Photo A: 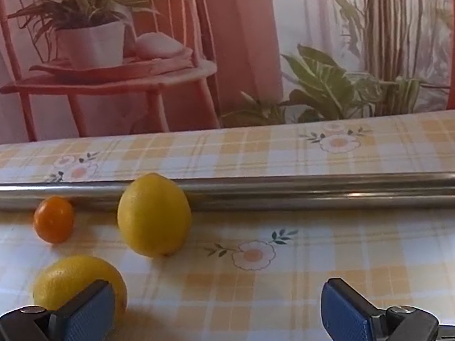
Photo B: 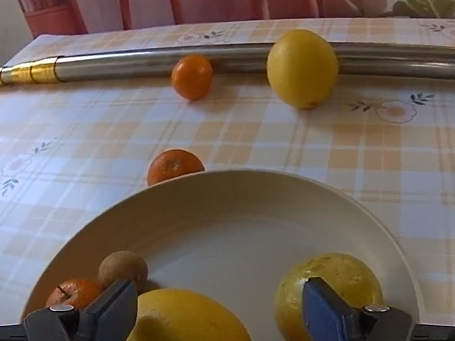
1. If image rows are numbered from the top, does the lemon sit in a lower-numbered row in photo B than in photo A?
yes
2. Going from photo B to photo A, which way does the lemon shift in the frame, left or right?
left
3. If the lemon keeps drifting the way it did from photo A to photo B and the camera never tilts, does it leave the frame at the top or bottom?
top
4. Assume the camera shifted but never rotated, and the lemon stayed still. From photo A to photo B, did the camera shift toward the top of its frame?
no
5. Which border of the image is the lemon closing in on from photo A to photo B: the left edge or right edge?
right edge
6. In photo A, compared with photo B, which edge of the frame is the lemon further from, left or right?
right
